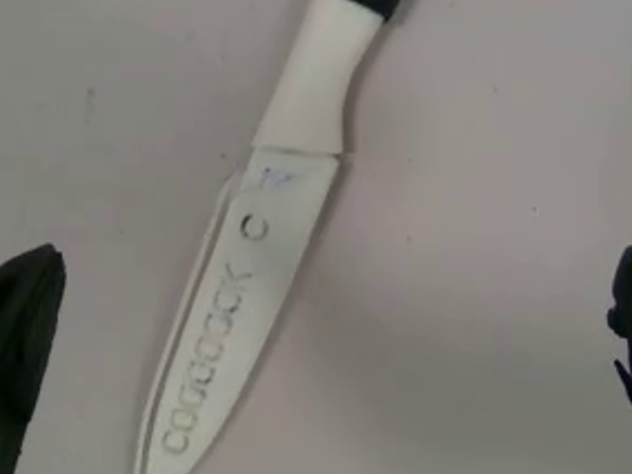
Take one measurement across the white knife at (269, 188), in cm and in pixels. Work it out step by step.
Real size ≈ 2.5 cm
Edge pixels: (237, 175), (323, 211)
Size in the image = √((323 − 237)² + (211 − 175)²) = 93 px
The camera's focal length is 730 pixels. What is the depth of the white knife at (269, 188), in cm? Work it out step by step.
Distance = focal length × real size ÷ size in the image = 730 × 2.5 ÷ 93 = 19.6 cm
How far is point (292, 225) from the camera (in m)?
0.195
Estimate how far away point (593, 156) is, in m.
0.188
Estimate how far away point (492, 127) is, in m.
0.189
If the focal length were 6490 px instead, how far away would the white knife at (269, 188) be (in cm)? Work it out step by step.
Distance = focal length × real size ÷ size in the image = 6490 × 2.5 ÷ 93 = 174.5 cm
